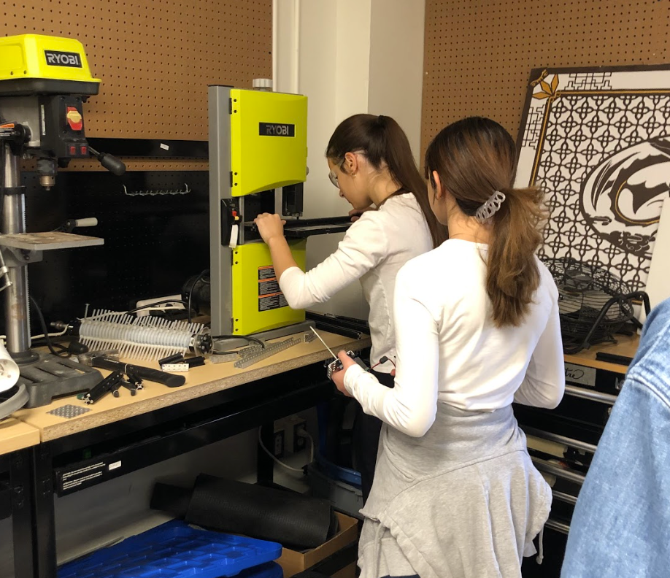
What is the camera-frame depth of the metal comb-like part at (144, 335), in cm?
183.3
